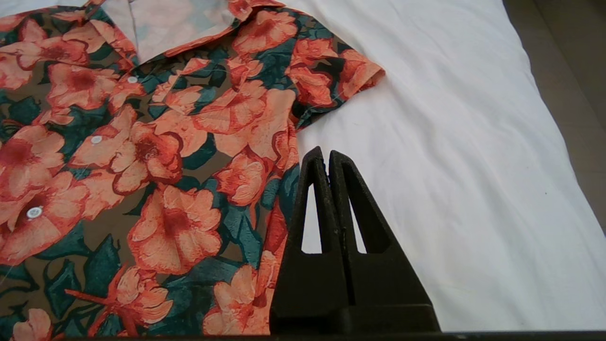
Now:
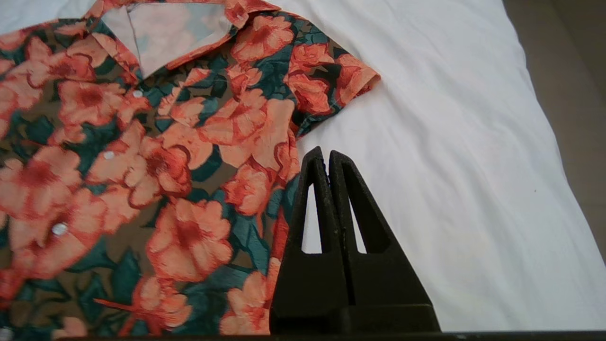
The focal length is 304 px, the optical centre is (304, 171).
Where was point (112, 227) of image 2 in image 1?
[92, 213]
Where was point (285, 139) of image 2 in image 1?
[284, 128]
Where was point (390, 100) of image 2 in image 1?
[394, 95]
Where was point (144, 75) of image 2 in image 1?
[140, 61]
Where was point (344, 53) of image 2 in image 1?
[348, 48]
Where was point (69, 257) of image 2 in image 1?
[41, 243]
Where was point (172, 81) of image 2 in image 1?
[169, 69]
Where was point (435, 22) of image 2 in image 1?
[440, 25]
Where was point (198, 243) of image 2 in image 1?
[184, 233]
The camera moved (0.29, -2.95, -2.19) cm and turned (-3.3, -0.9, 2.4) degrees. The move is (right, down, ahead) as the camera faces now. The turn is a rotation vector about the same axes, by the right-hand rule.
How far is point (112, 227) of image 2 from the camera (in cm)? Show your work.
In image 1: (92, 213)
Lens distortion: small
With the camera's turn undone = (92, 213) rotated by (3.3, 0.9, -2.4) degrees = (102, 203)
Parallax in y = 203 − 227 = -24 px
Pixels from centre = 203 − 171 = 32 px
Depth = (focal length × move down − pixels from centre × move ahead) / parallax = (304 × (-2.95) − 32 × (-2.19)) / (-24) = (-896.8 − (-70.08)) / (-24) = -826.72 / (-24) = 34.4 cm
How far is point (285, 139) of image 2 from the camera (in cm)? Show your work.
In image 1: (284, 128)
Lens distortion: small
With the camera's turn undone = (284, 128) rotated by (3.3, 0.9, -2.4) degrees = (286, 111)
Parallax in y = 111 − 139 = -28 px
Pixels from centre = 111 − 171 = -60 px
Depth = (focal length × move down − pixels from centre × move ahead) / parallax = (304 × (-2.95) − (-60) × (-2.19)) / (-28) = (-896.8 − 131.4) / (-28) = -1028.2 / (-28) = 36.7 cm
